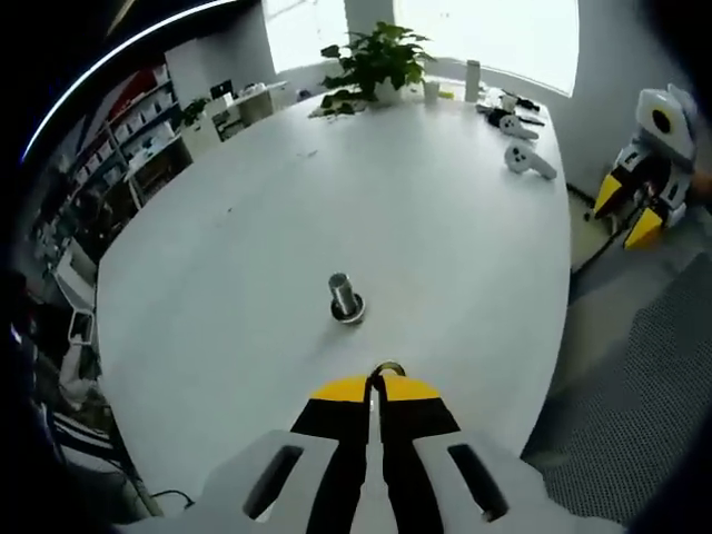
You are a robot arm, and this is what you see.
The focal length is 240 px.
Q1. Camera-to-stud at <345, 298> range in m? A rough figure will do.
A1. 0.22

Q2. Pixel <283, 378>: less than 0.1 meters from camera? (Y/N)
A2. N

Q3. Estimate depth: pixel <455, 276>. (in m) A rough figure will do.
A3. 0.28

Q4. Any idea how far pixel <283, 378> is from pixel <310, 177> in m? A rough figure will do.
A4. 0.38

